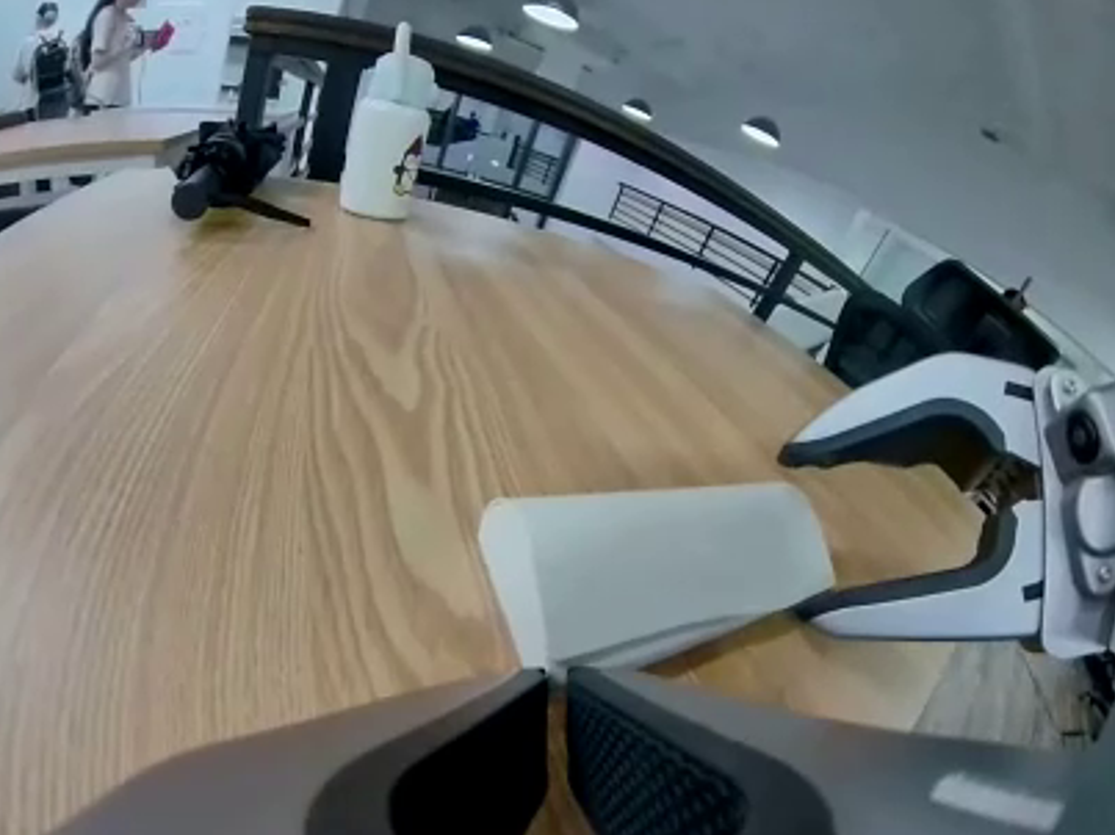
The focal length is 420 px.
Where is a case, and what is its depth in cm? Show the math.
Pixel: (654, 568)
Edges: (651, 489), (661, 657)
Span in pixels = √((661 − 651)² + (657 − 489)²) = 168 px
True span ≈ 6.0 cm
Distance = focal length × true span ÷ span in pixels = 420 × 6.0 ÷ 168 = 15.0 cm
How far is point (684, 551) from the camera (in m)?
0.147
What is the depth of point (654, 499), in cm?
15.2
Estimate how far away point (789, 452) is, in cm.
17.5
